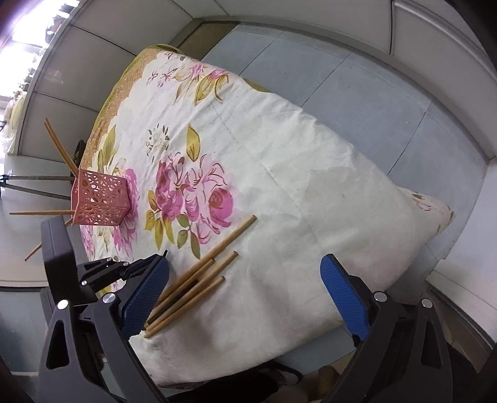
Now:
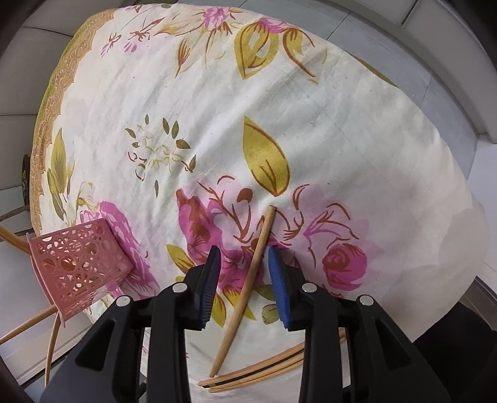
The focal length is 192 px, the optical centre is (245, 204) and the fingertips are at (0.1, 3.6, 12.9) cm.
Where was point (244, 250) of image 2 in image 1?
[176, 190]
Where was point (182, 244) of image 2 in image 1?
[154, 189]
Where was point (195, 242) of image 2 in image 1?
[159, 187]
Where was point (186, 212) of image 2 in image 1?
[160, 170]
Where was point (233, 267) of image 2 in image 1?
[170, 201]
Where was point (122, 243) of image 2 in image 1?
[129, 193]
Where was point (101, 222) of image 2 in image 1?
[123, 180]
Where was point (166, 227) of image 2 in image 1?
[151, 180]
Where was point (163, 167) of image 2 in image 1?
[157, 149]
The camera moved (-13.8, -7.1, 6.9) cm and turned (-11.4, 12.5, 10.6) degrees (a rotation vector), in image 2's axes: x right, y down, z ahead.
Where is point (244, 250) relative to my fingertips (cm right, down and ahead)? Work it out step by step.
In image 1: (176, 190)
Lens distortion: small
Without the rotation = (176, 190) rotated by (11.4, -12.5, -10.6) degrees = (115, 166)
Parallax in x = 115 − 244 = -129 px
Pixels from centre = 115 − 245 = -130 px
Depth = (focal length × move right − pixels from centre × move ahead) / parallax = (192 × (-13.8) − (-130) × 6.9) / (-129) = (-2649.6 − (-897)) / (-129) = -1752.6 / (-129) = 13.6 cm
Right of the camera = (x − centre x) × depth / focal length = (244 − 245) × 13.6 / 192 = -0.1 cm
Down from the camera = (y − centre y) × depth / focal length = (250 − 204) × 13.6 / 192 = 3.3 cm
From the fingertips = (right, down, depth) − fingertips = (-0.1, 3.3, 13.6) − (0.1, 3.6, 12.9) = (-0.2, -0.3, 0.7) cm
If I closed now, would that point be between the fingertips? maybe
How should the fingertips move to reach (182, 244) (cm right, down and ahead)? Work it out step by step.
In image 1: (154, 189)
Lens distortion: too large to triangulate
Estimated depth ≈ 14.4 cm
Right of the camera ≈ -5.0 cm
Down from the camera ≈ 3.2 cm
From the fingertips = (right, down, depth) − fingertips = (-5.0, 3.2, 14.4) − (0.1, 3.6, 12.9) = (-5.1, -0.4, 1.5) cm
If I closed now, would that point be between the fingertips? no
